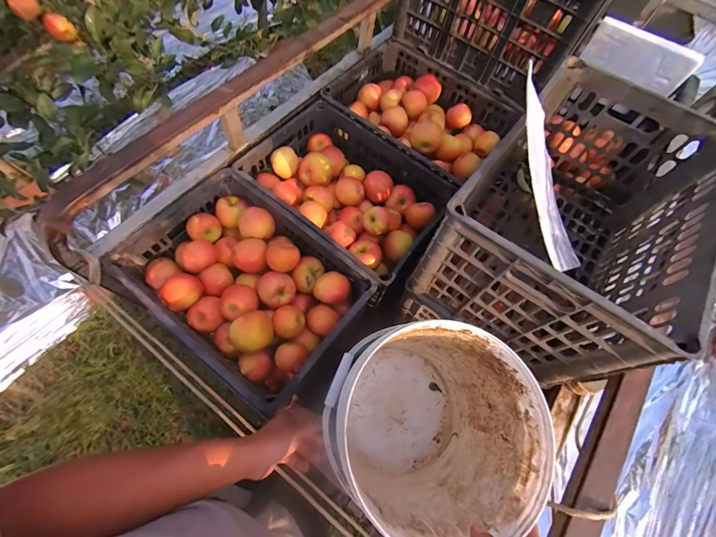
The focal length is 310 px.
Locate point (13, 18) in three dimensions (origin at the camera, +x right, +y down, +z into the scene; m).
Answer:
(-1.300, -0.943, 1.176)

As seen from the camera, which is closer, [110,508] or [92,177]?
[110,508]

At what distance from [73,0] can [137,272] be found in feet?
4.53

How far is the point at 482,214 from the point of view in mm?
774

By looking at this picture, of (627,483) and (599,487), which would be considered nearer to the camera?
(599,487)

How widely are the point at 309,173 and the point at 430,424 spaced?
0.65 meters

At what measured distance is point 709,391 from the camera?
126.2 cm

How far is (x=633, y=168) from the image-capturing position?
1093mm

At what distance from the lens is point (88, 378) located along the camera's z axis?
1.28m

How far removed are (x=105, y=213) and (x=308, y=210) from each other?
1.35m

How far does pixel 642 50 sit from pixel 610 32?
0.11 m

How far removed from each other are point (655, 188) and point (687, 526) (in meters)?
1.25

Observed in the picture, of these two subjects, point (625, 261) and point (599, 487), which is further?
point (625, 261)

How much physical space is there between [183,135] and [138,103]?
0.75 meters

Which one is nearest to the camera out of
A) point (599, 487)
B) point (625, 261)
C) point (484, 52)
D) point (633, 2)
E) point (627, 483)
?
point (599, 487)

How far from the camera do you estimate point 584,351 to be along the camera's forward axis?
1.548 feet

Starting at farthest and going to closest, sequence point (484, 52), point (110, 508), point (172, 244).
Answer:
point (484, 52) > point (172, 244) > point (110, 508)

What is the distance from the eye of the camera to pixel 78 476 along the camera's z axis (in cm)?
34.4

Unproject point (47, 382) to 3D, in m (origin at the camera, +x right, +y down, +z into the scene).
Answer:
(-1.290, 0.474, 1.296)

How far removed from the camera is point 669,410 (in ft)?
4.13

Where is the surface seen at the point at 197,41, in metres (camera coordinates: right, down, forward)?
(-0.554, -0.782, 1.075)

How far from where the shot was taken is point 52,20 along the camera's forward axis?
1.03 m

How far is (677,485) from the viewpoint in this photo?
1152mm
